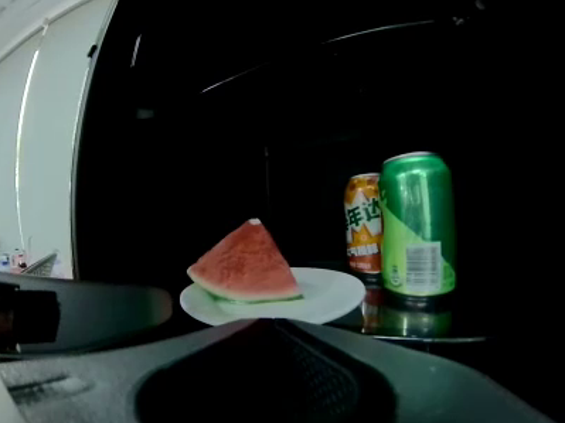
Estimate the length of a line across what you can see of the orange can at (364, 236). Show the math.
Physical size ≈ 10.9 cm
Edge pixels: (361, 175), (366, 274)
Size in the image = √((366 − 361)² + (274 − 175)²) = 99 px
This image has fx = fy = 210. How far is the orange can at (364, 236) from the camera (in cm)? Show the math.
Depth = focal length × physical size / size in the image = 210 × 10.9 / 99 = 23.1 cm
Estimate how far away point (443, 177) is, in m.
0.135
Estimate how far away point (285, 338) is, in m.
0.092
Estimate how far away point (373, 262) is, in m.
0.213
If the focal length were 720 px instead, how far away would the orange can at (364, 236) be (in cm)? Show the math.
Depth = focal length × physical size / size in the image = 720 × 10.9 / 99 = 79.3 cm
